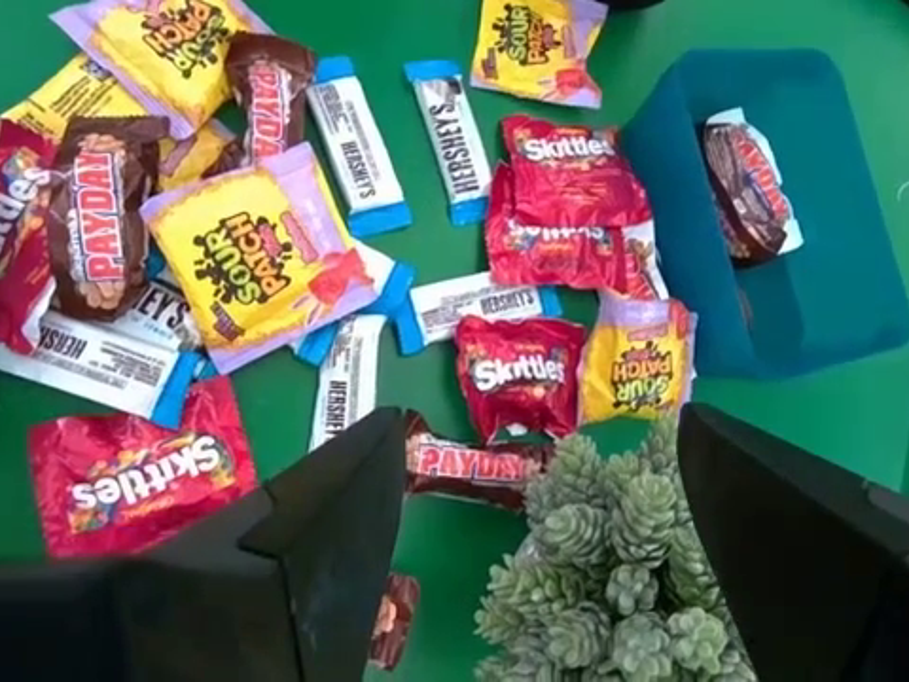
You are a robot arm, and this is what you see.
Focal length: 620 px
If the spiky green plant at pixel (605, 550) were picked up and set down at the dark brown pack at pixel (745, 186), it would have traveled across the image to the right.
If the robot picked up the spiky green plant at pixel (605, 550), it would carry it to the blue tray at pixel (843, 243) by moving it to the right in the frame.
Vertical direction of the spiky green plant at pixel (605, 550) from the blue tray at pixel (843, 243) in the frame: down
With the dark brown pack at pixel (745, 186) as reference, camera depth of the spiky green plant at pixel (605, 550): closer.
